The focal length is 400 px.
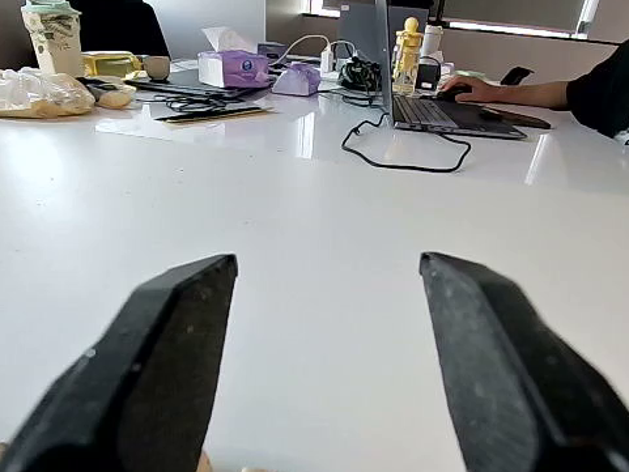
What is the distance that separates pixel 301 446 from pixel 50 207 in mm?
295

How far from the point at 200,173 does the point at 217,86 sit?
0.530 meters

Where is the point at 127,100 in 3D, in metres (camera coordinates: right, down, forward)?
(-0.309, -0.226, 0.689)

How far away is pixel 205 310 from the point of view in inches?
3.34

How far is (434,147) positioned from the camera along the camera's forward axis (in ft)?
1.976

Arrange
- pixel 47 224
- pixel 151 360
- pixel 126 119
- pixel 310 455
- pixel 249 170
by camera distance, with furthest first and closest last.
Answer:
pixel 126 119 > pixel 249 170 > pixel 47 224 > pixel 310 455 > pixel 151 360

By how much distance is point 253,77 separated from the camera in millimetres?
900

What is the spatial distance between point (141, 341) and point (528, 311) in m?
0.063

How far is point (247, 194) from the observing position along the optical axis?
0.388 meters

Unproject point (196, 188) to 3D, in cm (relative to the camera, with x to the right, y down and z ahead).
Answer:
(-11.3, -4.5, 39.3)

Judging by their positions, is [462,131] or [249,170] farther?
[462,131]

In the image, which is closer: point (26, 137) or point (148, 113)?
point (26, 137)

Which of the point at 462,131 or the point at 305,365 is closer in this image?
the point at 305,365

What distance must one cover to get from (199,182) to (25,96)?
35.5 centimetres

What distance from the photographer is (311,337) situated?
217 millimetres

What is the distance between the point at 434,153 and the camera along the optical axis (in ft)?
1.861

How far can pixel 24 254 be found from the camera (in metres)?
0.277

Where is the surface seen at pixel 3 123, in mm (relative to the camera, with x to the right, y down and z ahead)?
(-406, -147, 548)

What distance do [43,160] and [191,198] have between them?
0.604 ft

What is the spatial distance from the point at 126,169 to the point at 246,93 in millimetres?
499

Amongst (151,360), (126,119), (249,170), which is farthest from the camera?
(126,119)

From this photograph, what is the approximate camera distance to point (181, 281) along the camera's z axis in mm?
79

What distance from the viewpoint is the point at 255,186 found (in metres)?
0.406
